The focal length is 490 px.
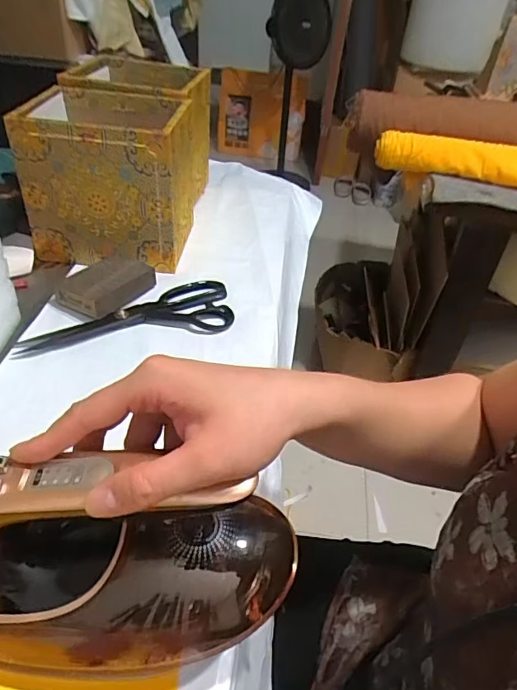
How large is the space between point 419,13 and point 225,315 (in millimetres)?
2121

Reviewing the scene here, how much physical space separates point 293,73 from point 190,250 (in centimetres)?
224.1

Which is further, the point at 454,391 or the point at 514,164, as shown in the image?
the point at 514,164

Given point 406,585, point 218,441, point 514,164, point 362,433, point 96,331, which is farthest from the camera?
point 514,164

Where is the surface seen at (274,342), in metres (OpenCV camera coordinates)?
(0.018, -0.003, 0.572)

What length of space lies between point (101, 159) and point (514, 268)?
0.927 metres

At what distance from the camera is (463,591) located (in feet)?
0.789

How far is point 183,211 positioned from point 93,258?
13.5cm

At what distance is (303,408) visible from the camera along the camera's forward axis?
0.268 meters

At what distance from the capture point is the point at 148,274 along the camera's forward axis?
588 millimetres

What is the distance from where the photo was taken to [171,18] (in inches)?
56.74

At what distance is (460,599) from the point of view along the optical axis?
0.241 metres

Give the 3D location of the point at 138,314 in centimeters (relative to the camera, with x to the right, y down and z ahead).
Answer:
(-13.7, -3.4, 55.2)

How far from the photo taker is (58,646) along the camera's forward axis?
0.955 ft

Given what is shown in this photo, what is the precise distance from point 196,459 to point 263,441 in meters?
0.035

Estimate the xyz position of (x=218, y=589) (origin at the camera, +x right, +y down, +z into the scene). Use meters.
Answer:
(-0.024, 0.150, 0.302)

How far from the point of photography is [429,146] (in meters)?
0.915

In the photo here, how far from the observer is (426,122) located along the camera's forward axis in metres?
0.941

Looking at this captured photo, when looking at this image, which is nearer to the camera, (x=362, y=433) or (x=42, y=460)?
(x=42, y=460)

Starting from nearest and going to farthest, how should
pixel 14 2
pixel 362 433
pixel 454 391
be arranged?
pixel 362 433 → pixel 454 391 → pixel 14 2

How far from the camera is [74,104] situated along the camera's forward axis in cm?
64.8

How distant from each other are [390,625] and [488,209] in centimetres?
74.6

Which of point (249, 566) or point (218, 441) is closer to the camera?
point (218, 441)
